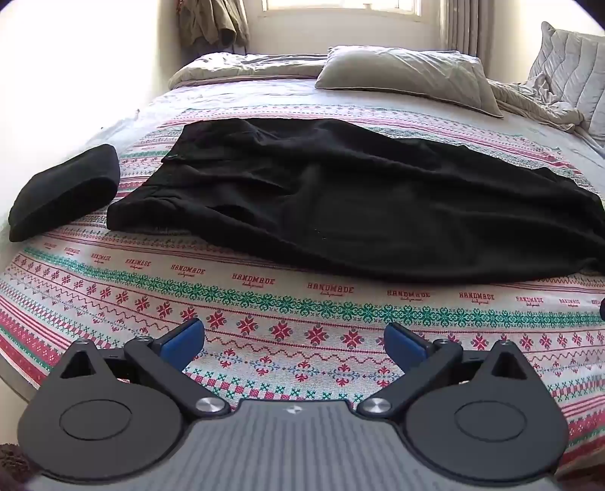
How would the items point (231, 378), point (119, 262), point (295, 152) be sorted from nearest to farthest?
point (231, 378), point (119, 262), point (295, 152)

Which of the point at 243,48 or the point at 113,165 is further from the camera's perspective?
the point at 243,48

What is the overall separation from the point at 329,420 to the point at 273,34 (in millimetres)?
2756

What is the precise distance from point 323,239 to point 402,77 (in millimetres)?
806

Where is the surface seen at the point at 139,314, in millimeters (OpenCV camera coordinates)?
(-154, 52, 246)

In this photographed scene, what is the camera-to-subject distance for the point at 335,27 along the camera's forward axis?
1772mm

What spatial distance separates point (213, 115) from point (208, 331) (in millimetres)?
668

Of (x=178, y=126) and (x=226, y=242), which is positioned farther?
(x=178, y=126)

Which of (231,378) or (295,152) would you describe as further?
(295,152)

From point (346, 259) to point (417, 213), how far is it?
129 millimetres

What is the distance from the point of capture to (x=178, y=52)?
168.3cm

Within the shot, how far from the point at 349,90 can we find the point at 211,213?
2.509ft

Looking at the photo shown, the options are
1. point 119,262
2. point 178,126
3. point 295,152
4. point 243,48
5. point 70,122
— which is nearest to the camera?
point 119,262

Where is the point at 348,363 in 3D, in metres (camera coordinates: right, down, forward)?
(0.041, 0.080, 0.208)

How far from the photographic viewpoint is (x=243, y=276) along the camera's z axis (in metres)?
0.273

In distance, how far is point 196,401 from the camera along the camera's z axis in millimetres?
62

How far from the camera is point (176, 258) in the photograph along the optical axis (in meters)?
0.294

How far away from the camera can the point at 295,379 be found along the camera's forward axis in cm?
20.2

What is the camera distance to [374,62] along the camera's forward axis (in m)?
0.740

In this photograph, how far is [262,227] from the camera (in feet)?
1.023

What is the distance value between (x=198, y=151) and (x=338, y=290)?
37.1cm

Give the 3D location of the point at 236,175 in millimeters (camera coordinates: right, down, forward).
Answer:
(-81, -119, 375)

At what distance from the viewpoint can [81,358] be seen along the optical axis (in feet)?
0.243
